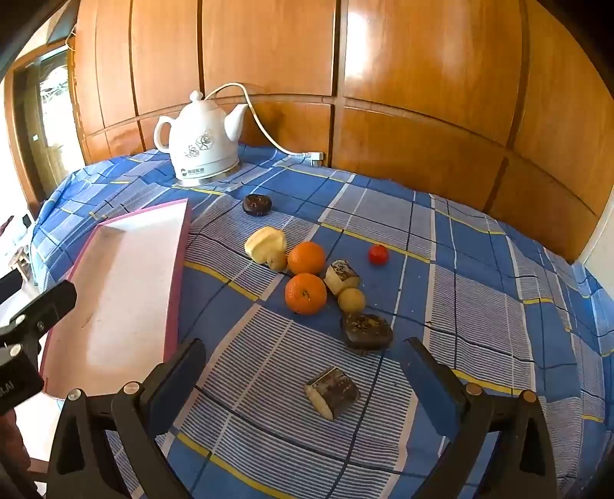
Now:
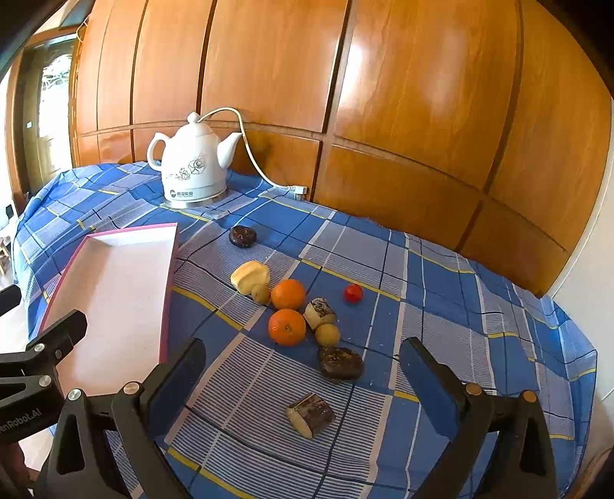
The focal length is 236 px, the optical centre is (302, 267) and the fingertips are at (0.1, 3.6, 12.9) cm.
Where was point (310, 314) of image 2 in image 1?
[331, 278]
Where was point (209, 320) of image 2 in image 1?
[222, 292]
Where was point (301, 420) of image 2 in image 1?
[321, 399]
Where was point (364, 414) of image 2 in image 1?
[394, 390]
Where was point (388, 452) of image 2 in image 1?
[419, 434]
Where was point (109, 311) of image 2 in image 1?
[120, 294]
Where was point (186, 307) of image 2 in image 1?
[198, 281]
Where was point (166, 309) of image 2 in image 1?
[175, 287]
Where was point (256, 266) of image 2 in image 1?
[270, 232]
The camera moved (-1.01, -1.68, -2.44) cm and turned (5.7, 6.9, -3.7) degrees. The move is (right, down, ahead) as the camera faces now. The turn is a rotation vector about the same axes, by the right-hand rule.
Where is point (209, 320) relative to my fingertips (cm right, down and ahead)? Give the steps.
Same point in image 1: (222, 292)
Lens distortion: too large to triangulate
Depth ≈ 24.7 cm
Right of the camera ≈ -10.4 cm
Down from the camera ≈ 6.0 cm
Offset = (right, down, depth) - fingertips = (-10.4, 6.0, 24.7) - (0.1, 3.6, 12.9) = (-10.5, 2.4, 11.8) cm
Is that point where the fingertips would close? no
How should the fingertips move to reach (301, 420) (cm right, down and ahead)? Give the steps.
Same point in image 1: (321, 399)
Lens distortion: noticeable, but triangulation still works here
Without the rotation = (321, 399) rotated by (-5.7, -6.9, 3.7) degrees = (283, 432)
Disparity in x = 283 - 301 = -18 px
Pixels from centre = 283 - 302 = -19 px
Depth = (focal length * move right - pixels from centre * move ahead) / disparity = (236 * (-1.01) - (-19) * (-2.44)) / (-18) = (-238.36 - 46.36) / (-18) = -284.72 / (-18) = 15.8 cm
Right of the camera ≈ 0.0 cm
Down from the camera ≈ 12.0 cm
Offset = (right, down, depth) - fingertips = (0.0, 12.0, 15.8) - (0.1, 3.6, 12.9) = (-0.1, 8.4, 2.9) cm
Is that point where the fingertips would close? no
